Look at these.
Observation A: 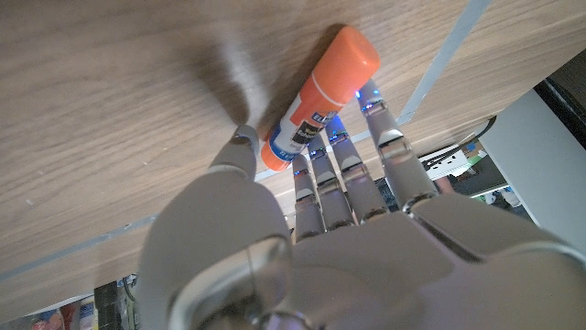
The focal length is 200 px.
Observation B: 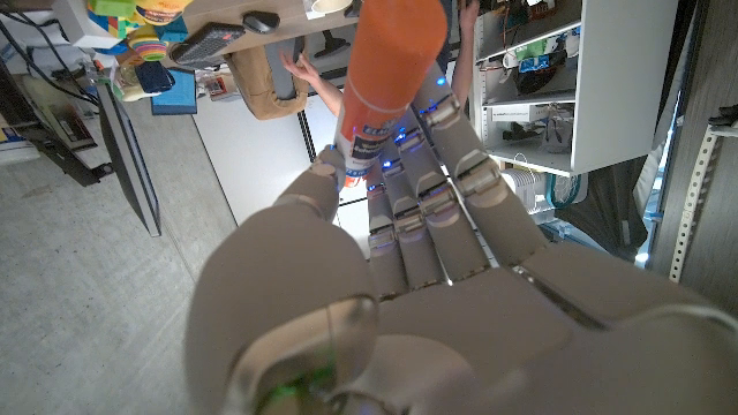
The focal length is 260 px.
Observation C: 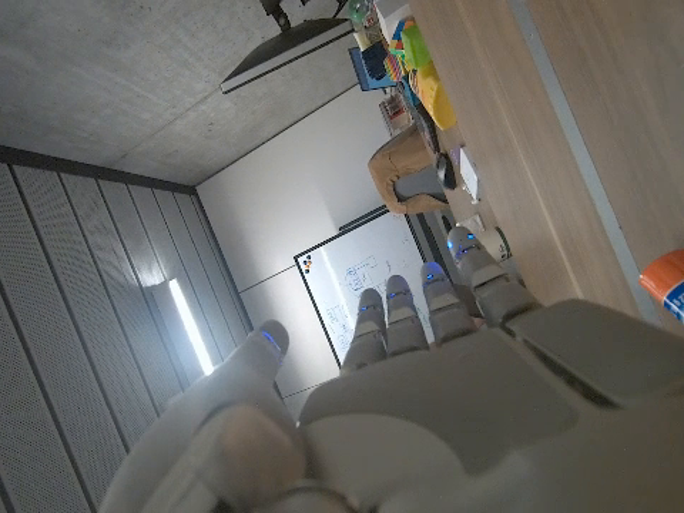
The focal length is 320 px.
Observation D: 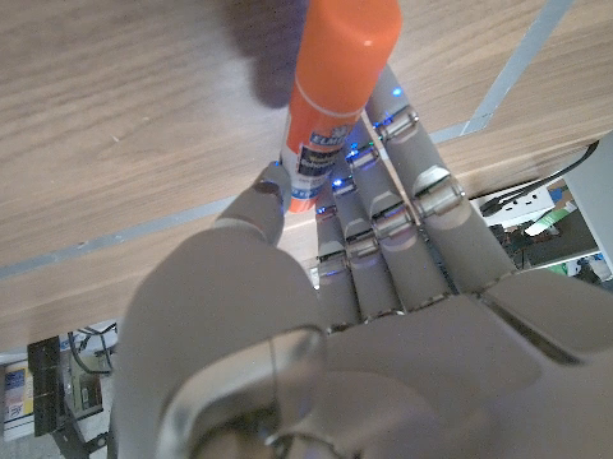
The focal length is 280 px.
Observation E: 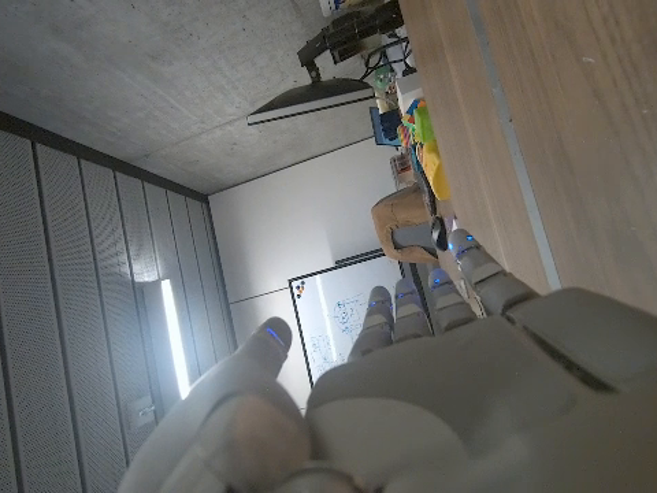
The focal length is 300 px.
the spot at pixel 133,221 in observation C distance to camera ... 71.3 in
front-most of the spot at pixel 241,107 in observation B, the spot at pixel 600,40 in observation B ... the spot at pixel 600,40 in observation B
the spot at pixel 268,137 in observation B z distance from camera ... 80.7 in
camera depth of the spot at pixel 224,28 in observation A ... 3.5 in
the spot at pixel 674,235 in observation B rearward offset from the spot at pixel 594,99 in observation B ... 13.9 in
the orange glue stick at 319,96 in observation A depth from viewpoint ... 4.5 in
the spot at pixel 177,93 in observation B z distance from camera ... 50.9 in
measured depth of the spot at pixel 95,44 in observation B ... 21.3 in
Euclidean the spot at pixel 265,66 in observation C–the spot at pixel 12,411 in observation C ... 52.3 in
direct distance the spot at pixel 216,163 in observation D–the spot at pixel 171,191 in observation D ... 1.6 in
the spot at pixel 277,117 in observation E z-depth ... 35.0 in
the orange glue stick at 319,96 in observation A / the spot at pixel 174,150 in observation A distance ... 4.3 in
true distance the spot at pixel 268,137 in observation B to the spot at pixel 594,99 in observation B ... 80.8 in
